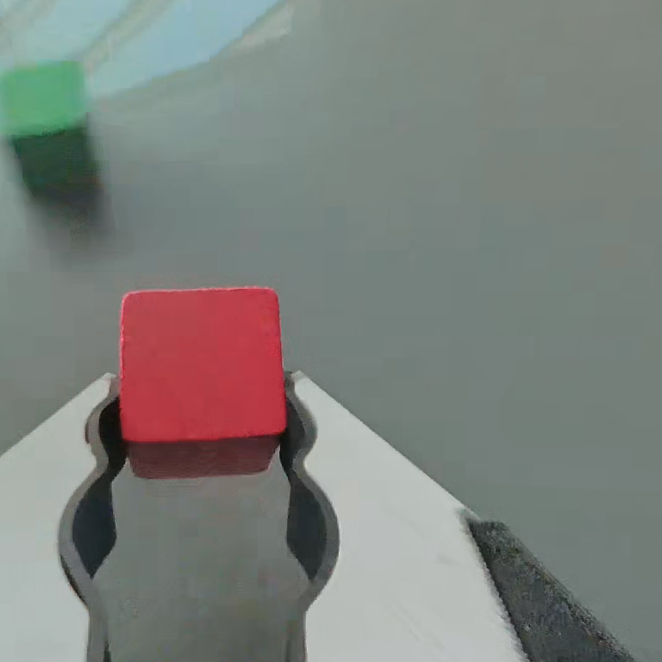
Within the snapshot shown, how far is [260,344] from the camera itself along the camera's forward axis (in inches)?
5.03

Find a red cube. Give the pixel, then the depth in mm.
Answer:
(198, 366), 124 mm

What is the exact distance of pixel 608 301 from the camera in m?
0.226

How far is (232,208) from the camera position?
0.723 ft

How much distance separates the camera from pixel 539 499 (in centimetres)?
19.1

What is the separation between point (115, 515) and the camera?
16.7 centimetres

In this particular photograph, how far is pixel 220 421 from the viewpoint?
0.121 m

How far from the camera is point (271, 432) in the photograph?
0.399 feet

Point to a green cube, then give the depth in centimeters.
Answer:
[48,125], 19.3 centimeters
